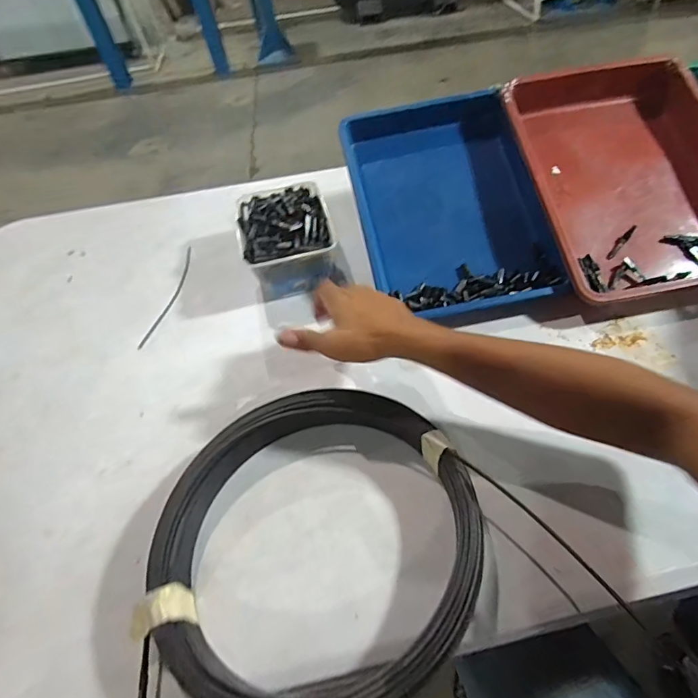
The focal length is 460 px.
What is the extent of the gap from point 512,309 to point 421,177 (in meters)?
0.228

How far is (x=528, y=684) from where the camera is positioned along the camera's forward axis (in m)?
0.433

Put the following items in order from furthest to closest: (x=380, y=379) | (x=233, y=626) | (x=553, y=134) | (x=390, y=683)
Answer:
(x=553, y=134) → (x=380, y=379) → (x=233, y=626) → (x=390, y=683)

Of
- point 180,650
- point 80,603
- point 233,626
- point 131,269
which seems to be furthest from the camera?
point 131,269

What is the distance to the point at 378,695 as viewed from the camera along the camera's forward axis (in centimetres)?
28.9

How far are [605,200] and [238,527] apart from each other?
59.7 cm

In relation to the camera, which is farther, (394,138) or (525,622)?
(394,138)

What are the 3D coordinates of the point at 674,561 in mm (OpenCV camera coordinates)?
(259, 169, 339)

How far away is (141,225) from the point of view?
2.506 ft

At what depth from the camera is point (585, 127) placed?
0.622 m

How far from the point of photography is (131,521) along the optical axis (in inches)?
17.66

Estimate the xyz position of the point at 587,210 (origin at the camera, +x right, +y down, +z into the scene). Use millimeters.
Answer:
(322, -186, 585)

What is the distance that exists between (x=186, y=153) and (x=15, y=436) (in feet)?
8.141

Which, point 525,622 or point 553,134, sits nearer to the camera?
point 525,622

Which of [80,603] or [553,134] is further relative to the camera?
[553,134]

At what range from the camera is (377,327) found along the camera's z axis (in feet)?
1.349

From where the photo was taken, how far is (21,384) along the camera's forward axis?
1.873ft

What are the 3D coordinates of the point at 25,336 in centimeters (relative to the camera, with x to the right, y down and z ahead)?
(-40.8, -1.6, 62.4)

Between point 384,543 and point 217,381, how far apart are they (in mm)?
269

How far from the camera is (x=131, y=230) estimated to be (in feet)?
2.492

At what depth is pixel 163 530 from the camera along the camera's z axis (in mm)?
383

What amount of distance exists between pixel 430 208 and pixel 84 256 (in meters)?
0.527

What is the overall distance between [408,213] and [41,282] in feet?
1.745
